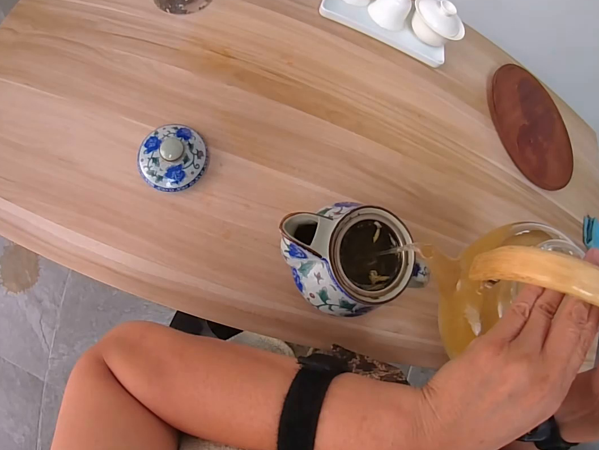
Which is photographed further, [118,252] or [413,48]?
[413,48]

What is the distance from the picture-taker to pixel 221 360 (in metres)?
0.197

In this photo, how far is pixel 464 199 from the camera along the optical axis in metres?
0.441

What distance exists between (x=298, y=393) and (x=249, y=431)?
3.6cm

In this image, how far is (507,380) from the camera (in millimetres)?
142

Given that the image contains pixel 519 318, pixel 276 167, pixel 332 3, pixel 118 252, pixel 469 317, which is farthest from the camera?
pixel 332 3

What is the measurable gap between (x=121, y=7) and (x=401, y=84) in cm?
40.2

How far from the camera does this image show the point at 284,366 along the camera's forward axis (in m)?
0.198

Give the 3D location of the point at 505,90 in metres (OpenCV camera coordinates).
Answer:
(0.358, -0.228, 0.492)

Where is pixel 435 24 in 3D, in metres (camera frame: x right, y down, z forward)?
(0.199, -0.287, 0.416)

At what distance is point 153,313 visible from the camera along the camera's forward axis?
939mm

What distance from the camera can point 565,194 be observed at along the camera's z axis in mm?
515

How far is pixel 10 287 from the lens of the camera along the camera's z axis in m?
0.794

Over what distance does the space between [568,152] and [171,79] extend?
710 mm

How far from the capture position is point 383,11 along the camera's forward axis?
0.429 meters

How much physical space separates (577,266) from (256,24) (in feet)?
1.427

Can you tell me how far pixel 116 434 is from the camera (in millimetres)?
154

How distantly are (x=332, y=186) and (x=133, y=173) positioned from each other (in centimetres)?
21.6

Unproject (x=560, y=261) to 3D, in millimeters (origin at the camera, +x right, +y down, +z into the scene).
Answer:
(127, 19, 133)

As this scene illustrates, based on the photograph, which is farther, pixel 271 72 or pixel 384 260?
pixel 271 72

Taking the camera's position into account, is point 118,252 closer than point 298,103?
Yes

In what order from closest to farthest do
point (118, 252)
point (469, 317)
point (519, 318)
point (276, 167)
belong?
point (519, 318) < point (469, 317) < point (118, 252) < point (276, 167)

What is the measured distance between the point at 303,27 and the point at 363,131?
0.167 meters
